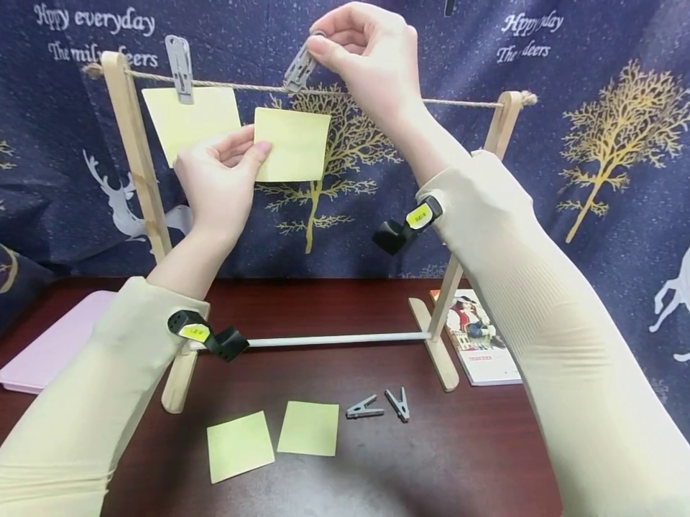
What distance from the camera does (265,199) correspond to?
62.0cm

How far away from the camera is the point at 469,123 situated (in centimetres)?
52.9

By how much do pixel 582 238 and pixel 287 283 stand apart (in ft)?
2.128

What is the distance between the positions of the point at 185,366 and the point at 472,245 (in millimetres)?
472

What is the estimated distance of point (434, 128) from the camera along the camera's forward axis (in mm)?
256

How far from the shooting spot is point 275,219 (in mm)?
641

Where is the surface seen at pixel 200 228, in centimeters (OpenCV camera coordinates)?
(-12.1, -2.8, 28.7)

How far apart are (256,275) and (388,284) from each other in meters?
0.289

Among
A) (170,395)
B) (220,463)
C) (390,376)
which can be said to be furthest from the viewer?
(390,376)

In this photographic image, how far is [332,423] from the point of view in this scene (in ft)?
1.589

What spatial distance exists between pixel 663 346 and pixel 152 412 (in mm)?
735

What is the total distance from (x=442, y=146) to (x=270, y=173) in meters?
0.178

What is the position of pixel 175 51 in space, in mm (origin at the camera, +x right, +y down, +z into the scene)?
(-139, -190, 282)

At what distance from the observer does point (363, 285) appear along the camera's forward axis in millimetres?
755

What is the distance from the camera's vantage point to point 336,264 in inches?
28.49

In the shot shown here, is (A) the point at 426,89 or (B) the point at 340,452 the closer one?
(B) the point at 340,452

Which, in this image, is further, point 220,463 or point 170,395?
point 170,395

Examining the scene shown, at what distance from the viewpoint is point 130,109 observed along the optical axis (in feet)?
1.018

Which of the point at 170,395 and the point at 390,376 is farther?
the point at 390,376

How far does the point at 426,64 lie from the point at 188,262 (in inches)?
18.53

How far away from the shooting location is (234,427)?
0.467 metres

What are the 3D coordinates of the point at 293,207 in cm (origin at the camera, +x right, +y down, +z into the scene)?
(-9.5, -10.5, 63.2)

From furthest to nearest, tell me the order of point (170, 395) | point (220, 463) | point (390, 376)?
point (390, 376) > point (170, 395) > point (220, 463)
